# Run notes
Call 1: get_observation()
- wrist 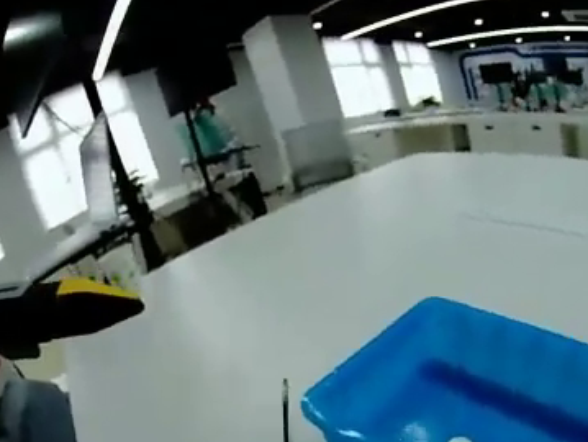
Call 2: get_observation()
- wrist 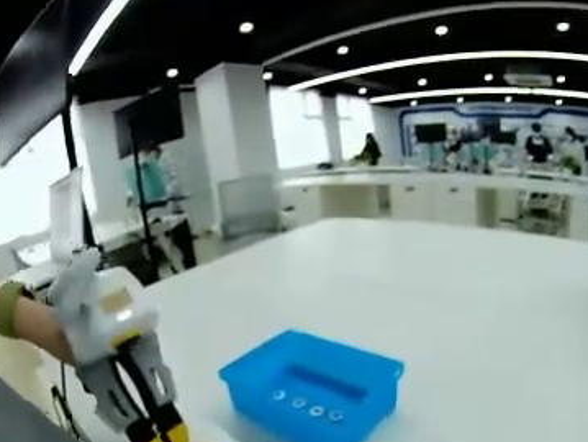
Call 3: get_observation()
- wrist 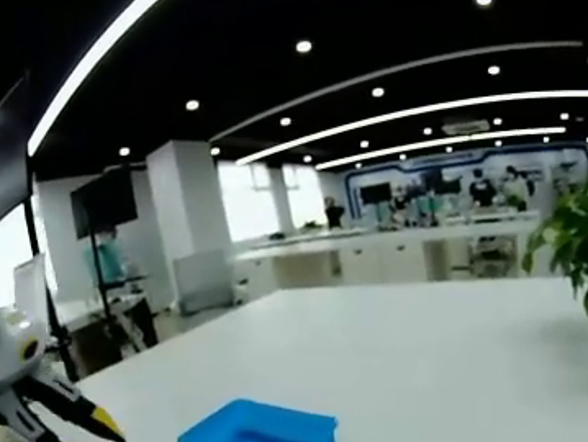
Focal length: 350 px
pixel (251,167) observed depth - 18 feet
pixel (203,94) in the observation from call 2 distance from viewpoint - 14 feet
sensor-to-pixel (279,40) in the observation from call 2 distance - 13 feet
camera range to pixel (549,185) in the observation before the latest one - 8 feet
